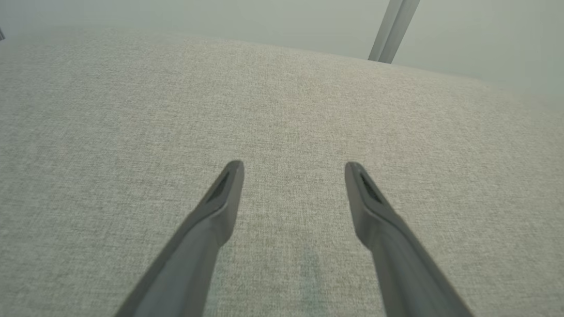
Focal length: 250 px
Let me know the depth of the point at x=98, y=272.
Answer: 11.7 centimeters
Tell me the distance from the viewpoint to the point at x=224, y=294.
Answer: 12.0 centimeters
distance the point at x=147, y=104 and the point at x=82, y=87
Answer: 6.5 centimeters
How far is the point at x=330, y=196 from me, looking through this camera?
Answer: 16.5 centimeters
